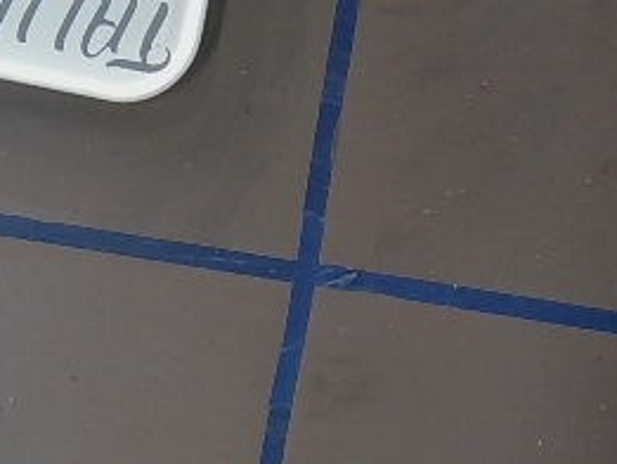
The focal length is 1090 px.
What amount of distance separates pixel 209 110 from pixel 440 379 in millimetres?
159

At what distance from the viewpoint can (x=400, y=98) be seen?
492 millimetres

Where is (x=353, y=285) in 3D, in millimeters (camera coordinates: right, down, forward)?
(20, 24, 493)

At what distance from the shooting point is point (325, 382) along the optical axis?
0.49 meters

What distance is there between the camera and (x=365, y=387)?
49.4cm

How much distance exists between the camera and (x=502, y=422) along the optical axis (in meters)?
0.50

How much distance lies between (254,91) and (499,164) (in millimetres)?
114

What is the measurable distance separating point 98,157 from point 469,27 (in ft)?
0.57

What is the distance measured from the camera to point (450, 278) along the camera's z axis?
1.626 feet

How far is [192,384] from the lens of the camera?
1.603ft

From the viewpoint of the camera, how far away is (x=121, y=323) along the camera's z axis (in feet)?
1.59

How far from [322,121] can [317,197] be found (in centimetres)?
3.3

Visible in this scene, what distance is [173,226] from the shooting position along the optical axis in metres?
0.49

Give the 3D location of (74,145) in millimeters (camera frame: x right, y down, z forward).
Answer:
(-104, -39, 482)

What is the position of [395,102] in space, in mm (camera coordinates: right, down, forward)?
(38, -57, 492)

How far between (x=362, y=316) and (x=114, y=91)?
148mm

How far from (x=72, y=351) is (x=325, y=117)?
154 mm

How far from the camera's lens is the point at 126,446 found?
1.598 ft
